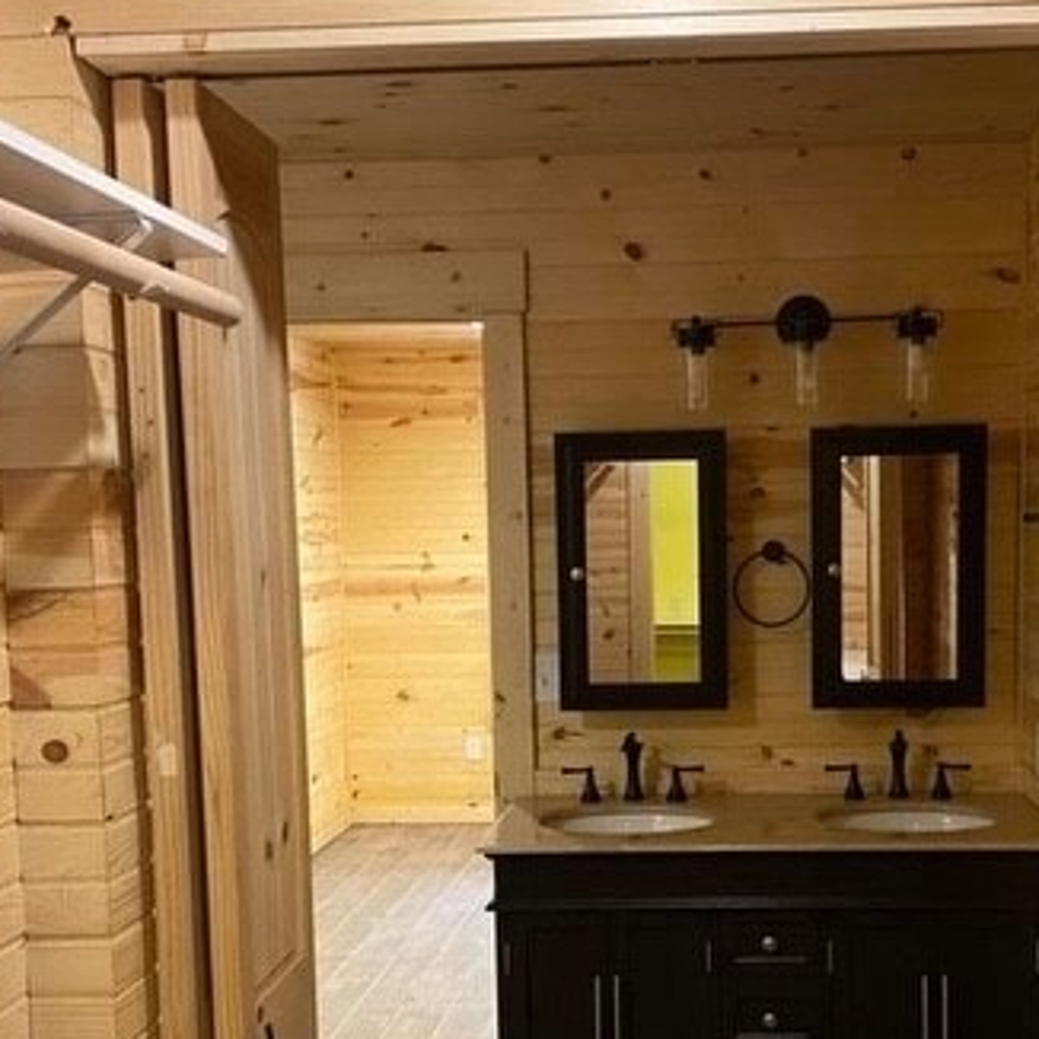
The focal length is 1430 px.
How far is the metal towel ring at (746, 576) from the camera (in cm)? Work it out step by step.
Endpoints: (770, 538), (770, 631)
Actual span ≈ 23.1 cm
Apparent span = 631 − 538 = 93 px
Distance = focal length × actual span / apparent span = 1430 × 23.1 / 93 = 355.2 cm
